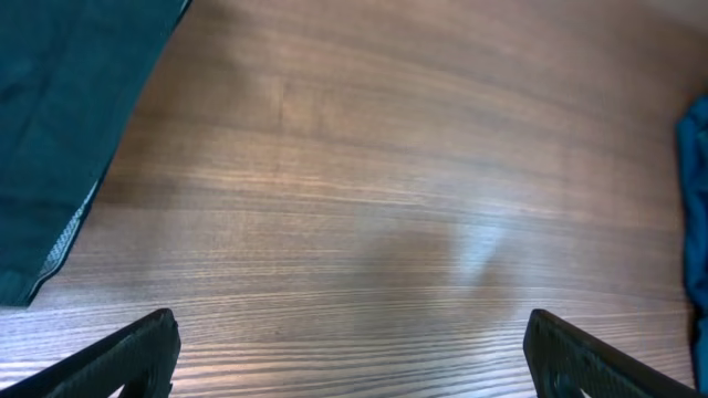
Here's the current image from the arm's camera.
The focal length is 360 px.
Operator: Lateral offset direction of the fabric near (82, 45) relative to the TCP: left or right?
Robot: left
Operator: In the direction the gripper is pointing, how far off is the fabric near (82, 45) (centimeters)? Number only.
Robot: 11.9
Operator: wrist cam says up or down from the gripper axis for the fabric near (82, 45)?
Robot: up
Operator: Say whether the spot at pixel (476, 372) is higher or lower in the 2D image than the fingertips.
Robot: lower
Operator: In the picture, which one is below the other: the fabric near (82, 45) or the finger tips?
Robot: the finger tips
